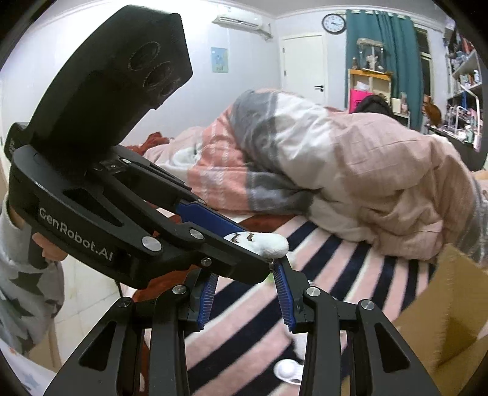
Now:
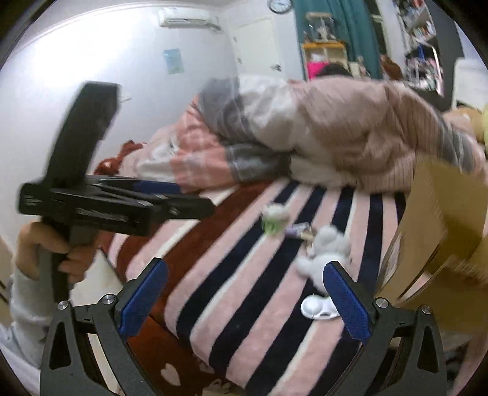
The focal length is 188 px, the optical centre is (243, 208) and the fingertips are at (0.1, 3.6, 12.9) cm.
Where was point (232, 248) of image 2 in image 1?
[229, 284]
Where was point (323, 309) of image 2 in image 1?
[294, 376]
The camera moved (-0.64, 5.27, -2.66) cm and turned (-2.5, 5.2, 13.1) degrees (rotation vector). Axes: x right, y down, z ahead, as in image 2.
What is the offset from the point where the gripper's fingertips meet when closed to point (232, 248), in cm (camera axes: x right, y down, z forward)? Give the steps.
Match in image 1: (229, 284)
Lens distortion: too large to triangulate
Estimated depth ≈ 31.8 cm
Right of the camera = (x − centre x) × depth ÷ focal length = (232 − 243) × 31.8 ÷ 188 = -1.9 cm
Down from the camera = (y − centre y) × depth ÷ focal length = (248 − 208) × 31.8 ÷ 188 = 6.8 cm
Offset = (right, down, depth) − fingertips = (-1.9, 6.8, 31.8) − (0.1, 3.6, 12.9) = (-2.0, 3.2, 18.9) cm
Between the fingers? no
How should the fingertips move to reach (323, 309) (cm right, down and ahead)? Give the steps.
Match in image 1: (294, 376)
Lens distortion: too large to triangulate
Estimated depth ≈ 19.5 cm
Right of the camera ≈ 9.9 cm
Down from the camera ≈ 12.8 cm
Offset = (right, down, depth) − fingertips = (9.9, 12.8, 19.5) − (0.1, 3.6, 12.9) = (9.8, 9.2, 6.6) cm
Between the fingers? no
